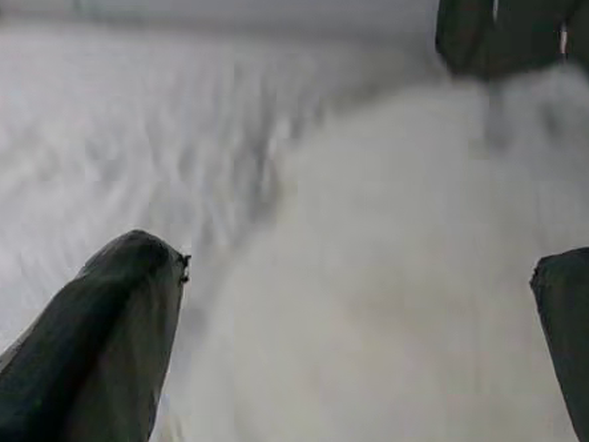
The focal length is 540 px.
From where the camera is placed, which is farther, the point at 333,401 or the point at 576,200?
the point at 576,200

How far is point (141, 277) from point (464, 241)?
0.21m

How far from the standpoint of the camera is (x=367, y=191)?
12.38 inches

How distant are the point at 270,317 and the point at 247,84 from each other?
846 mm

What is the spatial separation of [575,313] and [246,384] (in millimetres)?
144

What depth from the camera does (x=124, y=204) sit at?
0.63 m

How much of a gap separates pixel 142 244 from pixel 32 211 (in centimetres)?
58.8

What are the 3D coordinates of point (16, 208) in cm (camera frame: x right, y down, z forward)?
(-30.8, -1.3, 61.8)

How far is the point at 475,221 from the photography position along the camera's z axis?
274 millimetres

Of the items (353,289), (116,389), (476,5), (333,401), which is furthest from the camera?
(476,5)

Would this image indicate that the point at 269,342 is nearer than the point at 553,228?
Yes

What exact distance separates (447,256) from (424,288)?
0.03m

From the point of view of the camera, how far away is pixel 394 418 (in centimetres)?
19.1

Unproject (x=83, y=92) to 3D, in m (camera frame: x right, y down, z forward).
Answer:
(-0.361, -0.219, 0.955)

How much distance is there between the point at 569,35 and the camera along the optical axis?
1.835ft

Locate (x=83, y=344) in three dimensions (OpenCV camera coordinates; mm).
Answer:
(-25, 15, 65)

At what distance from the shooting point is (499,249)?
246 millimetres

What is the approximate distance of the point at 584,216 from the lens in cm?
26.3

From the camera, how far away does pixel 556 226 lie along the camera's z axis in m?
0.26

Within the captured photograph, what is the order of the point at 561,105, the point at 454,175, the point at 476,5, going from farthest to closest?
the point at 476,5 → the point at 561,105 → the point at 454,175

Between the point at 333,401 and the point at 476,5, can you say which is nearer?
the point at 333,401

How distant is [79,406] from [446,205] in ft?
0.86

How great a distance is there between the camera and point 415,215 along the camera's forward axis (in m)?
0.30
